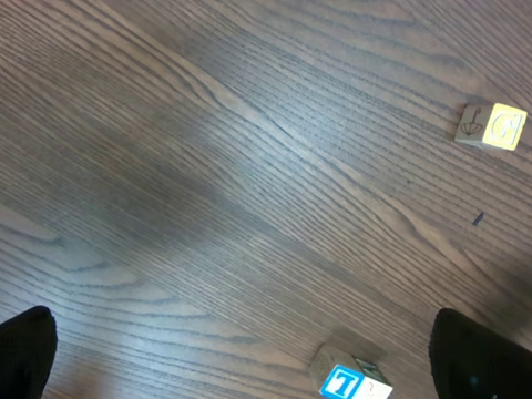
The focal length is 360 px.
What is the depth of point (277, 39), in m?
0.265
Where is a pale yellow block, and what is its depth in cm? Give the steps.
Position in the image: (492, 125)
Edge pixels: (484, 148), (496, 103)
Apparent size = sqrt((496 - 484)**2 + (148 - 103)**2) = 47 px
Physical size ~ 3.4 cm
Depth = focal length * physical size / apparent size = 360 * 3.4 / 47 = 26.0 cm
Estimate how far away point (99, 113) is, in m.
0.259
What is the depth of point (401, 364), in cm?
33.6
